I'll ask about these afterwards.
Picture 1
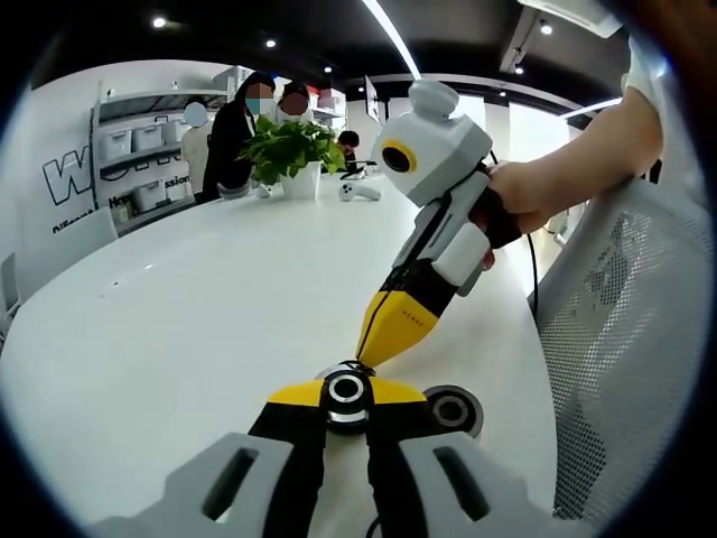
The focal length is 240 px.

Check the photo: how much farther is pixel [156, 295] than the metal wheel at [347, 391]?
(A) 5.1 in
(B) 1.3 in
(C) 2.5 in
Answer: A
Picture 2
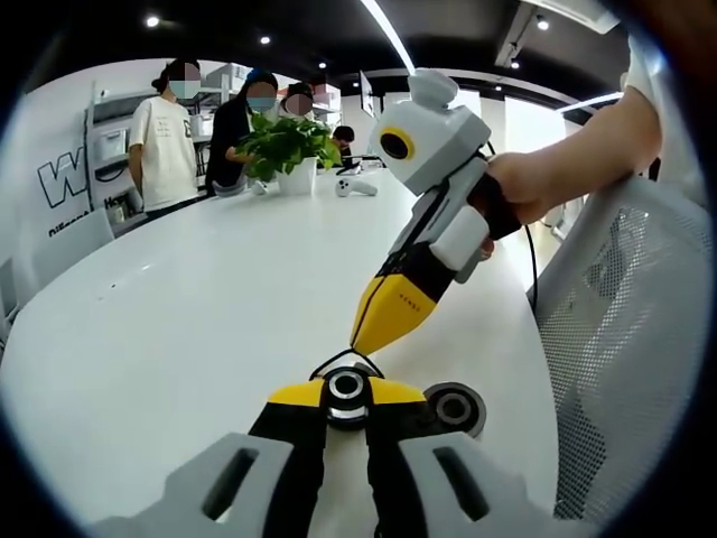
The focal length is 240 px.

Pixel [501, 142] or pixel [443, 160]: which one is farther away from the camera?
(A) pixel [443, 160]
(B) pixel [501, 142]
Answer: B
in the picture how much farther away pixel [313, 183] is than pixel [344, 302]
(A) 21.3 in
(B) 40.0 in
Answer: A
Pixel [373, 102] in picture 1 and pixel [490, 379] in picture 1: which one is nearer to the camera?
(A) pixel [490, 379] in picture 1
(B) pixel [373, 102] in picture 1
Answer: A
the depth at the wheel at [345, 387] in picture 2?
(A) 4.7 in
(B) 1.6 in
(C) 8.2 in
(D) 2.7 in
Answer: A
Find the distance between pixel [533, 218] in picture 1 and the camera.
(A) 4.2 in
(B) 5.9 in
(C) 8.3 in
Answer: B
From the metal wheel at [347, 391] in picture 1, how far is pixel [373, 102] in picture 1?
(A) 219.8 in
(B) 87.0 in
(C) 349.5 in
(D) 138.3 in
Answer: B
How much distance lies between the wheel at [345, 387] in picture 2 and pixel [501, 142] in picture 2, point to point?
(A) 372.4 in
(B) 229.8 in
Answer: B
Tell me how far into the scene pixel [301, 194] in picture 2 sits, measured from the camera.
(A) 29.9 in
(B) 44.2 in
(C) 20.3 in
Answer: A
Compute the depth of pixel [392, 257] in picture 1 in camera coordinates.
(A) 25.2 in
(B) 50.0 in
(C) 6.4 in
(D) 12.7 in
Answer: D
